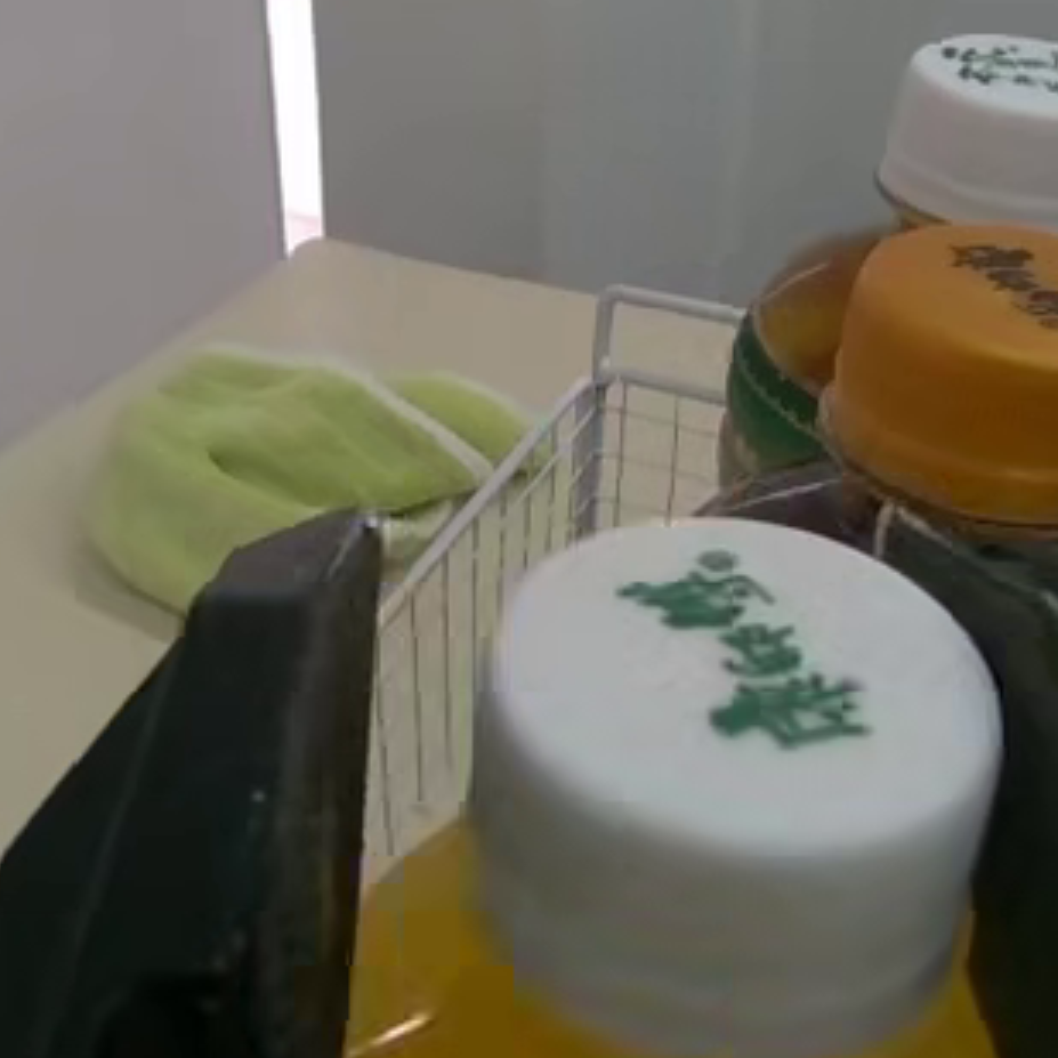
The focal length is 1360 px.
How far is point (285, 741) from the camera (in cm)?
6.7
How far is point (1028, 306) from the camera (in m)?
0.108
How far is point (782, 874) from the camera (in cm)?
6.6
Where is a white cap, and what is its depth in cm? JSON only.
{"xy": [724, 861], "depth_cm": 6.7}
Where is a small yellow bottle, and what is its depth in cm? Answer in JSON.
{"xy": [662, 998], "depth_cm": 7.2}
